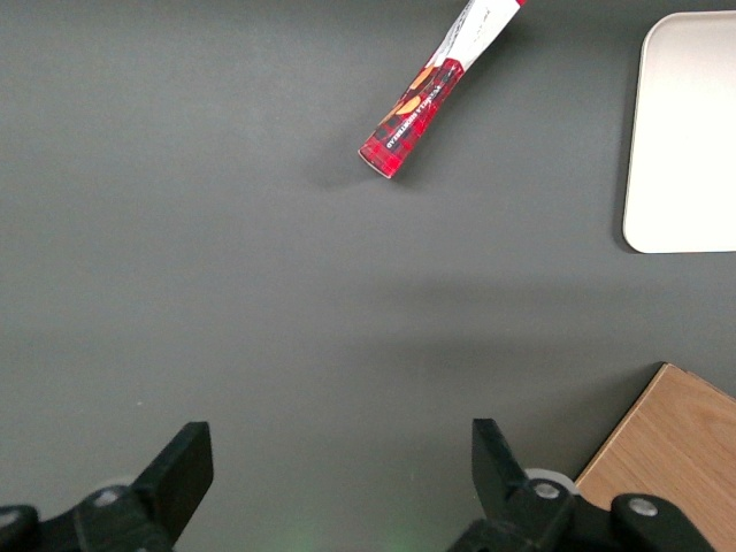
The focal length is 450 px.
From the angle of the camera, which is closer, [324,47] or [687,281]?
[324,47]

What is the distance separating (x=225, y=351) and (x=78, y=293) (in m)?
0.197

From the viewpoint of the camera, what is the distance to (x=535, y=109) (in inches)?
20.25

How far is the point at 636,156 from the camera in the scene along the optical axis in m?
0.525

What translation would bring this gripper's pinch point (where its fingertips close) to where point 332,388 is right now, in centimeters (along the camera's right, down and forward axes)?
(-3.9, 8.8, 42.9)

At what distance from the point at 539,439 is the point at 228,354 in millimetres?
437

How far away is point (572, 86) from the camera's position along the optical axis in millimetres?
509

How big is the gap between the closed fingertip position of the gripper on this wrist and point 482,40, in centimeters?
37.8

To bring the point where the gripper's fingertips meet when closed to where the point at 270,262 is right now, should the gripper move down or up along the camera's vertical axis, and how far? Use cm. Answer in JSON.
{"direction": "up", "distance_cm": 7.6}

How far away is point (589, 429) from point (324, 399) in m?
0.364

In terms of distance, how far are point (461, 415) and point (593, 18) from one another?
50.2 centimetres

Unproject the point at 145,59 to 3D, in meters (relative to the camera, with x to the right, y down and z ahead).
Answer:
(-0.255, -0.252, 0.500)

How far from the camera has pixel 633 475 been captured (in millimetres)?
544

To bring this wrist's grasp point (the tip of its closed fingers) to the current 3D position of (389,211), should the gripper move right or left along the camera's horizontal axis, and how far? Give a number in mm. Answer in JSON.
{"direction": "right", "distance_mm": 34}

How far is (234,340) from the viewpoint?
57.7cm

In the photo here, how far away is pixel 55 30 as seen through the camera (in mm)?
493

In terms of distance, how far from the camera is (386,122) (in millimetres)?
428

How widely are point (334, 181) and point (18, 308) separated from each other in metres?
0.434

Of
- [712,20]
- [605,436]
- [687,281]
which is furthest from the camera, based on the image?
[605,436]

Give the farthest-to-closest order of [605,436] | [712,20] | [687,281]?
[605,436] → [687,281] → [712,20]

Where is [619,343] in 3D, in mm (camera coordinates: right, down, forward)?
(324, 80, 580)

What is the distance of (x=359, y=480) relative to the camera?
624mm

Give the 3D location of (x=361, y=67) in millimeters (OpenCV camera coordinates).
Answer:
(-11, -243, 504)

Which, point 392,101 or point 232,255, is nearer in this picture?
point 392,101

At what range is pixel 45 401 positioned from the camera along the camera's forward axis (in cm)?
59.5

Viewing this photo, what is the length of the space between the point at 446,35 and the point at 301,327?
1.261ft

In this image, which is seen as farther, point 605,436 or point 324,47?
point 605,436
